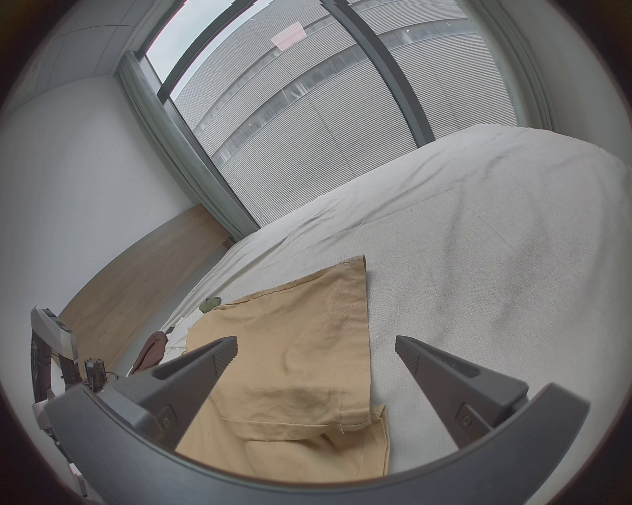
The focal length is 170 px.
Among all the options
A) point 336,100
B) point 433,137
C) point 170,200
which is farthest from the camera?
point 170,200

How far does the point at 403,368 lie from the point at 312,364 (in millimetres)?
86

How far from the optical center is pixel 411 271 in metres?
0.203

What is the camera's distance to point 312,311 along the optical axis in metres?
0.218

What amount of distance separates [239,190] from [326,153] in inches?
29.09

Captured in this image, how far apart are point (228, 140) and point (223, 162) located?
17.9 cm

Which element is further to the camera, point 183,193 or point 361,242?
point 183,193

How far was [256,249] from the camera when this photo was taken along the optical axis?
2.534 feet

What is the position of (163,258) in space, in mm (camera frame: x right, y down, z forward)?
(-973, 34, 862)

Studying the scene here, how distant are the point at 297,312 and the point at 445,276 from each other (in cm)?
19.4

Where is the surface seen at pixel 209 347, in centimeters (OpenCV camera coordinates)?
(-5.3, 4.7, 7.0)

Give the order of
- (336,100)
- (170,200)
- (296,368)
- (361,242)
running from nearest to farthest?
(296,368) → (361,242) → (336,100) → (170,200)

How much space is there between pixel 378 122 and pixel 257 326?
3.916 feet

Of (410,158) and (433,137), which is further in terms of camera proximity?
(433,137)

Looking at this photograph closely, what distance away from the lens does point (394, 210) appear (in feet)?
1.165

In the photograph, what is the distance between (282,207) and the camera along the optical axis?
1.269 metres

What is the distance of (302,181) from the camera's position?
114.0 centimetres

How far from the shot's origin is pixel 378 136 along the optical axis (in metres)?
0.895

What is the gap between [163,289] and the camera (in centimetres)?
80.5

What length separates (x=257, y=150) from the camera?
1.070m

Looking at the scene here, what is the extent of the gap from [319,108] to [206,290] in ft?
3.992

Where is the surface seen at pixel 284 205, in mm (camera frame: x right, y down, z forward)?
(-234, -359, 1261)

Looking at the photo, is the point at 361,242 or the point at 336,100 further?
the point at 336,100
